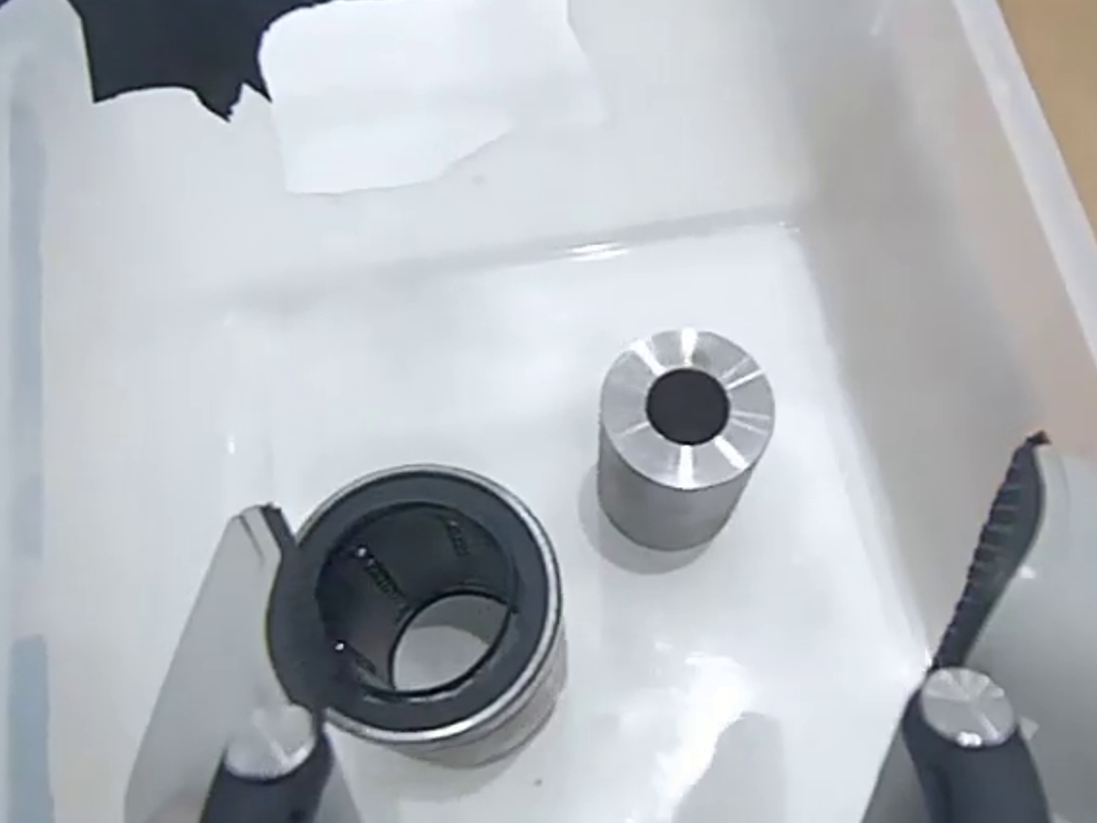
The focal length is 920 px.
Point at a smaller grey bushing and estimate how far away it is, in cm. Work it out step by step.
Location: (687, 407)
Edge pixels: (598, 439), (768, 439)
Size in pixels = 768 - 598 = 170 px
Real size ~ 3.6 cm
Depth = focal length * real size / size in pixels = 920 * 3.6 / 170 = 19.5 cm
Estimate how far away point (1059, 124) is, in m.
0.29
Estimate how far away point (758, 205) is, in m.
0.27
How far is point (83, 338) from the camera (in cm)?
18.2
